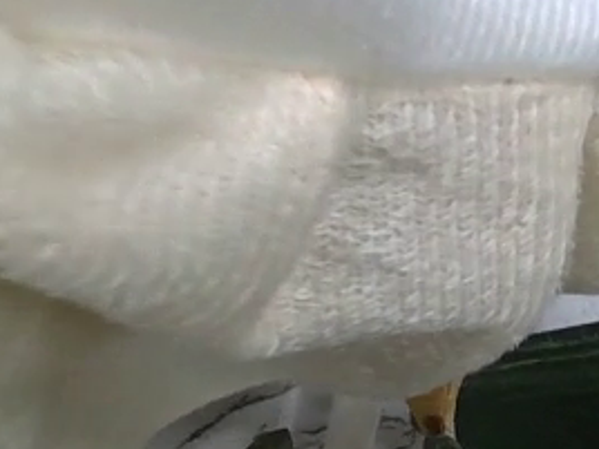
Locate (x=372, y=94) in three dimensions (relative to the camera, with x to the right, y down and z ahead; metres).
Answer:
(0.006, -0.011, 0.075)

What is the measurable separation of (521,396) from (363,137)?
0.278 ft

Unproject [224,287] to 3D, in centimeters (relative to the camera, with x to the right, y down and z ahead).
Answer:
(-0.6, 0.5, 7.1)

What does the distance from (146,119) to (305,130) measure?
0.01 metres

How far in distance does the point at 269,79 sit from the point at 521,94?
24 mm

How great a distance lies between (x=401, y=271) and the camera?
0.271 feet

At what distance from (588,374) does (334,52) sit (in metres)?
0.09

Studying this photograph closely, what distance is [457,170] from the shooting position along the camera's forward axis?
8.0 centimetres

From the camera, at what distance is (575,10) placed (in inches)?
3.03

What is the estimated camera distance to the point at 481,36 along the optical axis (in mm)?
74

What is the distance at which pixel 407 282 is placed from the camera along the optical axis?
0.272 ft

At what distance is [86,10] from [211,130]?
0.041 ft

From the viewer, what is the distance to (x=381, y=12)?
0.224 feet

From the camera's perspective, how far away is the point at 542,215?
8.4cm

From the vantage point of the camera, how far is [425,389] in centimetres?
10.4

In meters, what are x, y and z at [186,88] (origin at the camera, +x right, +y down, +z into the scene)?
(-0.008, -0.010, 0.068)

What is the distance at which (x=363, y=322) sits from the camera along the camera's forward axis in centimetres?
8.4
